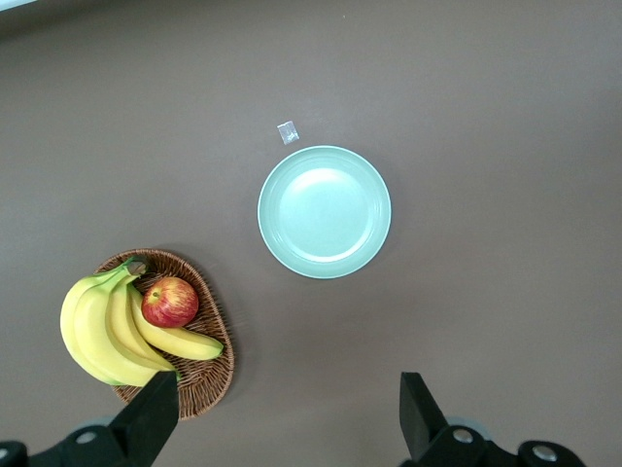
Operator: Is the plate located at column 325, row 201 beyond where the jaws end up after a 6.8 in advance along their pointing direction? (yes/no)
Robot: yes
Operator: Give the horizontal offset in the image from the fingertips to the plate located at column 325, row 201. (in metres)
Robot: right by 0.026 m
